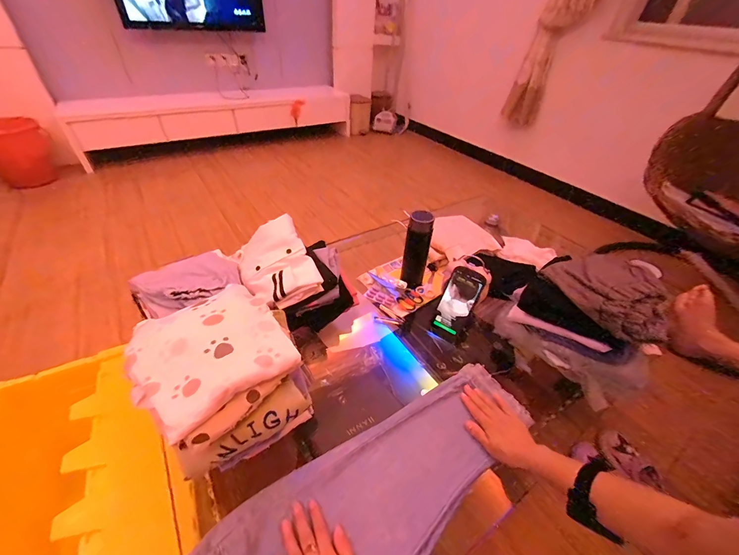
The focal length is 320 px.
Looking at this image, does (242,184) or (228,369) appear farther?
(242,184)

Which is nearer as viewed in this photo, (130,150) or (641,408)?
(641,408)

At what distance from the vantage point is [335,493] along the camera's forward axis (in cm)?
49.5

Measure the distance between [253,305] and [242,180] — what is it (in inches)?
82.21

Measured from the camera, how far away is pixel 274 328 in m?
0.45

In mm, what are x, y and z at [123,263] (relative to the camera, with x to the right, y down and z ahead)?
(-1169, -67, 1505)

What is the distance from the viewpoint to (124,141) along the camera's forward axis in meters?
2.23

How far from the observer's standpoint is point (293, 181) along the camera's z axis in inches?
91.08

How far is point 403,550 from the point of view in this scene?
1.488 feet

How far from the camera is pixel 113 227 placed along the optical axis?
5.533 ft

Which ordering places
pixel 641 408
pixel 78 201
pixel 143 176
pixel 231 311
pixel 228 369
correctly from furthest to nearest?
pixel 143 176 > pixel 78 201 > pixel 641 408 > pixel 231 311 > pixel 228 369

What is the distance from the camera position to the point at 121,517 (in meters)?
0.59

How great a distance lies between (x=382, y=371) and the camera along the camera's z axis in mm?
796

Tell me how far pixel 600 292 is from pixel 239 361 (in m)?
0.66

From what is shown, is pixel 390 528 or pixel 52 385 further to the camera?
pixel 52 385

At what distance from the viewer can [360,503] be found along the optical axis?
1.607ft

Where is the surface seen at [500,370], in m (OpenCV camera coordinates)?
(0.333, 0.237, 0.804)

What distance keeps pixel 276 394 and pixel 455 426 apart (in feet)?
1.14

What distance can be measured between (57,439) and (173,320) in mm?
634

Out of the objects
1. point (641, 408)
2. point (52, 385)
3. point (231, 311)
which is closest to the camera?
point (231, 311)

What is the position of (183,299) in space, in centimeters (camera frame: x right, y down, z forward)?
(-35.8, 4.1, 60.9)

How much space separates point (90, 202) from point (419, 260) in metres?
2.16

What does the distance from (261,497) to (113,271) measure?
147.4 centimetres
